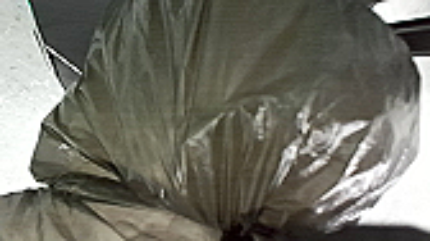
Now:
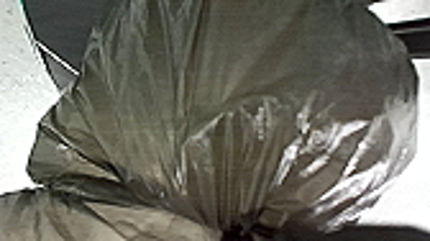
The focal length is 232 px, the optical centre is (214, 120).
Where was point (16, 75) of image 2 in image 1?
[24, 80]
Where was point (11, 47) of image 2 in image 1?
[19, 53]
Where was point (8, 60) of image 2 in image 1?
[16, 65]
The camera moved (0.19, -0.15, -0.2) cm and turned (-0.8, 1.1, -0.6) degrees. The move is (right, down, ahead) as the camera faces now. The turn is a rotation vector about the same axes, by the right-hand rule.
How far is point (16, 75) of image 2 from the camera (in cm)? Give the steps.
Match in image 1: (24, 80)
Lens distortion: small
Without the rotation = (24, 80) rotated by (0.8, -1.1, 0.6) degrees = (16, 74)
Disparity in y = 74 − 75 = -1 px, too small to triangulate
Depth ≈ 60.2 cm
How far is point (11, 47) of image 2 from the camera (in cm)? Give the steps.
Match in image 1: (19, 53)
Lens distortion: small
Without the rotation = (19, 53) rotated by (0.8, -1.1, 0.6) degrees = (11, 46)
Disparity in y = 46 − 47 = -1 px, too small to triangulate
Depth ≈ 58.6 cm
